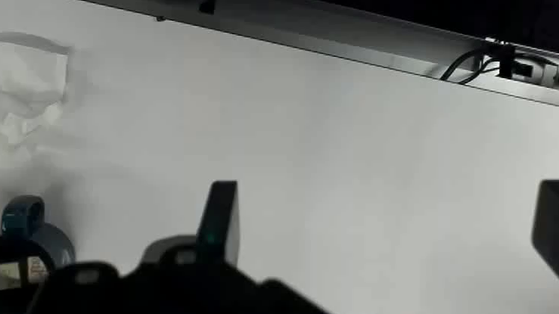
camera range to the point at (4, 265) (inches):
22.9
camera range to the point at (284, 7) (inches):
37.6
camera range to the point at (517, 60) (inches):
38.9
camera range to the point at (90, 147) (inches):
26.6
